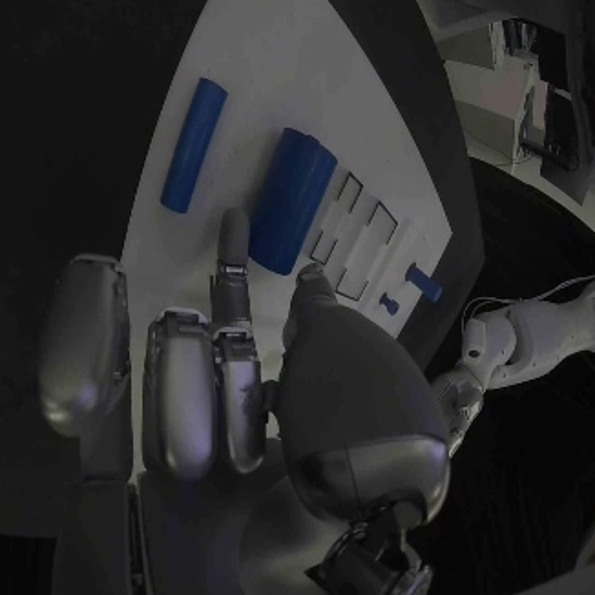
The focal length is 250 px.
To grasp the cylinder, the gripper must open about 3.0 centimeters.
